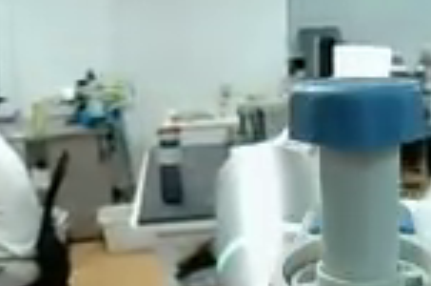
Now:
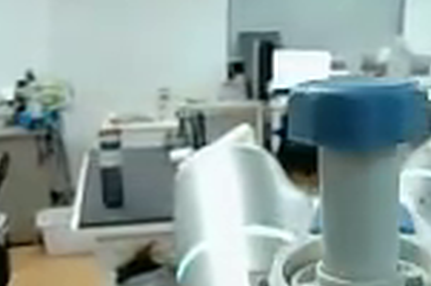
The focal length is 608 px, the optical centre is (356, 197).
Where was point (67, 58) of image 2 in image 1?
[127, 57]
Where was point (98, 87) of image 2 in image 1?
[160, 85]
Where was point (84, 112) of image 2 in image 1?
[145, 111]
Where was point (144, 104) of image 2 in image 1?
[205, 101]
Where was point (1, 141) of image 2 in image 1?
[61, 140]
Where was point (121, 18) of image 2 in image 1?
[180, 17]
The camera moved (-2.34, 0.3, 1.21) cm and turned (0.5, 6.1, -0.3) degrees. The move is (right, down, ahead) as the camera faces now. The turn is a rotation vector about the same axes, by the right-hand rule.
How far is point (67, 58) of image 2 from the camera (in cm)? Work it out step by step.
In image 1: (127, 57)
Lens distortion: too large to triangulate
Estimated depth ≈ 461.9 cm
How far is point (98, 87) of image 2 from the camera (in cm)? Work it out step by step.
In image 1: (160, 85)
Lens distortion: too large to triangulate
Estimated depth ≈ 481.4 cm
